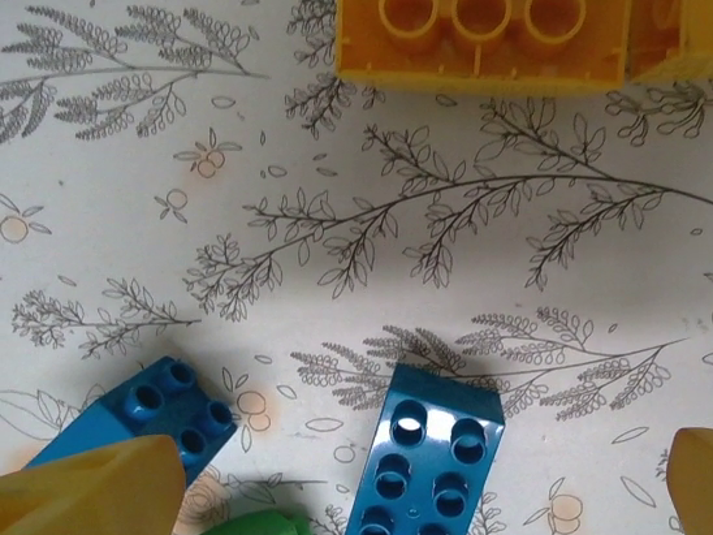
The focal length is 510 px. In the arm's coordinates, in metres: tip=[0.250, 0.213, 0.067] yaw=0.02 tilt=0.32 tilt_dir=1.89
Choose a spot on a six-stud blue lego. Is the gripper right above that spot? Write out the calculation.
Six-stud blue lego: at (430, 474)
Where the gripper would land: (442, 363)
Gap right in the picture ≈ -0.002 m
Gap up in the picture ≈ -0.025 m
Picture right, in the arm's axes = (cos(yaw), sin(yaw)) = (cos(0.02), sin(0.02)) = (1.000, 0.020)
Picture up, in the arm's axes = (-sin(yaw), cos(yaw)) = (-0.020, 1.000)
Move = gap right × picture right + gap up × picture up = -0.002 × (1.000, 0.020) + (-0.025) × (-0.020, 1.000) = (-0.002, -0.025) m
New position = tip + move = (0.250, 0.213) + (-0.002, -0.025) = (0.248, 0.188) m
Distance to move = √((-0.002)² + (-0.025)²) = 0.025 m
Lined up (within 0.02 m)? 0.025 ≥ 0.02, so no
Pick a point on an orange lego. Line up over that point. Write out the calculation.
Orange lego: at (482, 17)
Where the gripper would land: (442, 363)
Gap right in the picture ≈ 0.011 m
Gap up in the picture ≈ 0.089 m
Picture right, in the arm's axes = (cos(yaw), sin(yaw)) = (cos(0.02), sin(0.02)) = (1.000, 0.020)
Picture up, in the arm's axes = (-sin(yaw), cos(yaw)) = (-0.020, 1.000)
Move = gap right × picture right + gap up × picture up = 0.011 × (1.000, 0.020) + 0.089 × (-0.020, 1.000) = (0.009, 0.089) m
New position = tip + move = (0.250, 0.213) + (0.009, 0.089) = (0.259, 0.302) m
Distance to move = √(0.009² + 0.089²) = 0.089 m
Lined up already (within 0.02 m)? 0.089 ≥ 0.02, so no
